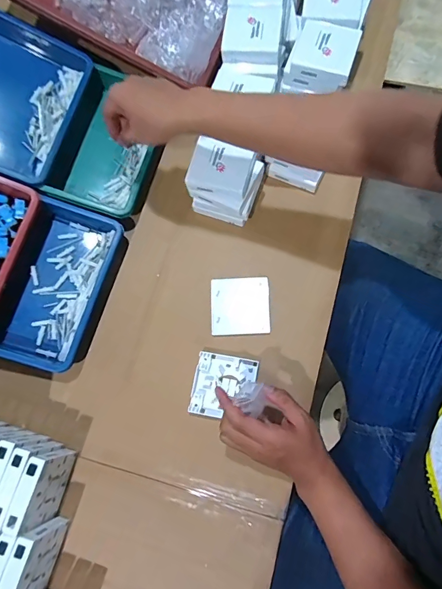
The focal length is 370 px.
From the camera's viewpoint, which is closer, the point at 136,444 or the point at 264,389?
the point at 264,389

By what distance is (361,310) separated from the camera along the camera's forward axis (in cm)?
53.0

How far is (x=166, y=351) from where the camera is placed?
1.990 feet

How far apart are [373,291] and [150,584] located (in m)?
0.502

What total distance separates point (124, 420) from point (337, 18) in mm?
675

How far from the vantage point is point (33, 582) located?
1.520 feet

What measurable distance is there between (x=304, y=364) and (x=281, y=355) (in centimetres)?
3.6

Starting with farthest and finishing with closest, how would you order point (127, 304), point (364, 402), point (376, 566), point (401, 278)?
point (127, 304) > point (401, 278) > point (364, 402) > point (376, 566)

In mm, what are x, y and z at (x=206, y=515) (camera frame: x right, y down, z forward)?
(-19, 296, 491)

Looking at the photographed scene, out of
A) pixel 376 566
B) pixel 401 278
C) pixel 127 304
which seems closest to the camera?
pixel 376 566

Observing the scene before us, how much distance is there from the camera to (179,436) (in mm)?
547

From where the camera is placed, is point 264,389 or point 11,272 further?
point 11,272

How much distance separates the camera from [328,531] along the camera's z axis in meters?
0.409

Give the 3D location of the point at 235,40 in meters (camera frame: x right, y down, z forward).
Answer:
(0.023, -0.381, 0.572)

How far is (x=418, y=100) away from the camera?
1.187ft

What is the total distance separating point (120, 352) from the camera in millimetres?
597

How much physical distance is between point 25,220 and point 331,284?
1.533ft

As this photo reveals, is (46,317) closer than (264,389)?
No

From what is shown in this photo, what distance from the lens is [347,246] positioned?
1.925 ft

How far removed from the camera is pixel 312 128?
40.4 centimetres

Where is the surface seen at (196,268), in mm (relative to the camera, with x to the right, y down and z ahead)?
(-40, -43, 623)

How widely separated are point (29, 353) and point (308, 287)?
0.420 metres

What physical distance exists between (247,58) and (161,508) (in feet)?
2.172
